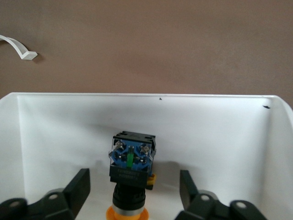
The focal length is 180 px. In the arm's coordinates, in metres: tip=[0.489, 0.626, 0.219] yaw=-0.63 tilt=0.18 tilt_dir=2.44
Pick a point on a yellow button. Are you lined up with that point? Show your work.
Yellow button: pixel (130, 176)
Spot straight below the gripper: (136, 175)
Gap right in the picture ≈ 0.004 m
Gap up in the picture ≈ 0.014 m
Picture right, in the arm's axes = (cos(yaw), sin(yaw)) = (cos(-0.63), sin(-0.63)) = (0.808, -0.589)
Picture up, in the arm's axes = (-sin(yaw), cos(yaw)) = (0.589, 0.808)
Move = gap right × picture right + gap up × picture up = 0.004 × (0.808, -0.589) + 0.014 × (0.589, 0.808) = (0.011, 0.009) m
Goal = tip + move = (0.489, 0.626) + (0.011, 0.009) = (0.500, 0.635) m
Distance to move = √(0.011² + 0.009²) = 0.014 m
Lined up (within 0.02 m)? 0.014 < 0.02, so yes
